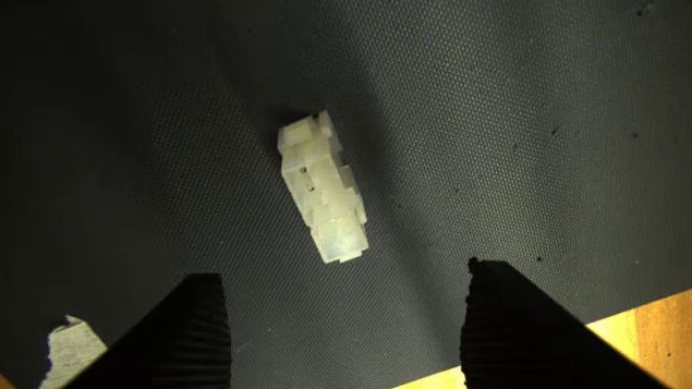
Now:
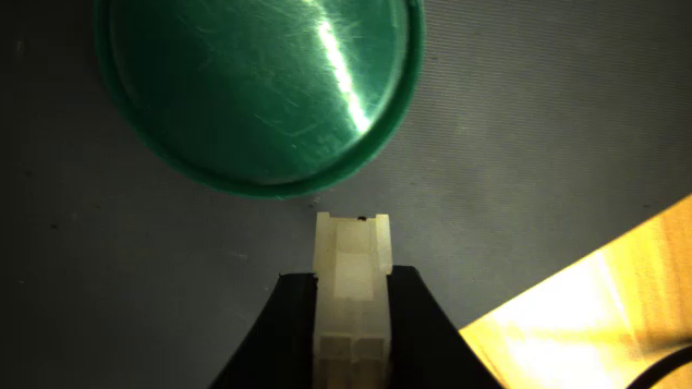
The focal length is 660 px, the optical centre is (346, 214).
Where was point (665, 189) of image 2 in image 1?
out of view
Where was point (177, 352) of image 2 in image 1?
[425, 207]
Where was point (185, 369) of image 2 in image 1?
[427, 233]
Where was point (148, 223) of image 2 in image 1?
[456, 11]
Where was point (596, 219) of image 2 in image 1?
out of view
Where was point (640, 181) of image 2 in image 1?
out of view
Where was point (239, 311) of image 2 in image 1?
[519, 166]
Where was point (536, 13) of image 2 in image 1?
out of view
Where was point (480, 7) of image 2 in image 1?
out of view
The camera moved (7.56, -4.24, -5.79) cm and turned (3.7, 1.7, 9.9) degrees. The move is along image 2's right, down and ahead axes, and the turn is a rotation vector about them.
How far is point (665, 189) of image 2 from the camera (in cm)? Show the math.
Same point in image 1: out of view, so can't triangulate
Depth by eye ≈ 25.6 cm
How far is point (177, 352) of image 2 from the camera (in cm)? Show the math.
Same point in image 1: (425, 207)
Lens distortion: small
With the camera's turn undone = (425, 207) rotated by (-3.7, -1.7, -9.9) degrees = (407, 238)
Disparity in x = 407 − 177 = 230 px
Pixels from centre = 407 − 346 = 61 px
Depth = (focal length × move right − pixels from centre × move ahead) ÷ disparity = (660 × 7.56 − 61 × (-5.79)) ÷ 230 = (4989.6 − (-353.19)) ÷ 230 = 5342.79 ÷ 230 = 23.2 cm
